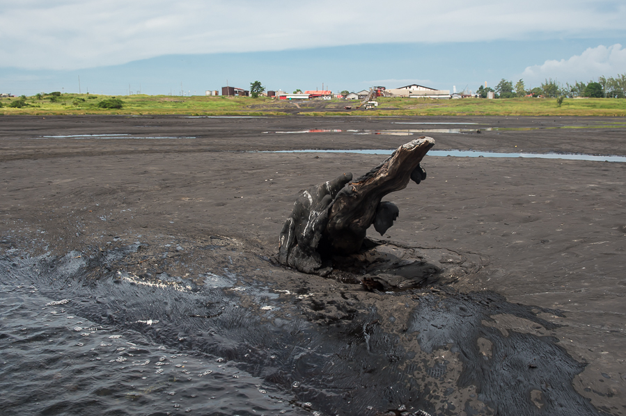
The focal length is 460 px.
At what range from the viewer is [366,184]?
6105 mm

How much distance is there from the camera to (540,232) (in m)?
8.22

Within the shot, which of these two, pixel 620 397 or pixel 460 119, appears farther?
pixel 460 119

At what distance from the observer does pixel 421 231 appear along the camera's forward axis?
8.71m

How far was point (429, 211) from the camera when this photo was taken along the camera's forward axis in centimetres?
998

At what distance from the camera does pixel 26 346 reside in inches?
195

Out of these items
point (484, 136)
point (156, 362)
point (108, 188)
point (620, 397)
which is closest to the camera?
point (620, 397)

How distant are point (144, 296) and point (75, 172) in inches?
424

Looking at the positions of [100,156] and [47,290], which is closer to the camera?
[47,290]

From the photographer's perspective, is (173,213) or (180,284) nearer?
(180,284)

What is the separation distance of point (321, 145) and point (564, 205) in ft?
51.8

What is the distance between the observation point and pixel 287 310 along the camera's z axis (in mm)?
5596

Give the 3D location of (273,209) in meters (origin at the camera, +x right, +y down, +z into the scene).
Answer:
(-0.89, 0.03, 10.51)

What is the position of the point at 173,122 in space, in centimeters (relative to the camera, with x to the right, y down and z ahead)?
(-1373, -842, 4614)

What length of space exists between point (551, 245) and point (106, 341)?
21.9 feet

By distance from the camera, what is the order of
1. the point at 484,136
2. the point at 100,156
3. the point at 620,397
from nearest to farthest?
the point at 620,397, the point at 100,156, the point at 484,136

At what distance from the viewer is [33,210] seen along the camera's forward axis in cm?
1068

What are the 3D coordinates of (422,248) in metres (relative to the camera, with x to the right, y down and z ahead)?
(1.81, 0.68, 7.64)

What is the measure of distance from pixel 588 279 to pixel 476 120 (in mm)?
48394

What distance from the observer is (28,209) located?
1080 centimetres

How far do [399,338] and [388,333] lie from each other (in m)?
0.15

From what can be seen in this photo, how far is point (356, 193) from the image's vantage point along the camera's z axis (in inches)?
245

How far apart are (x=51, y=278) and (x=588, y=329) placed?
7182mm
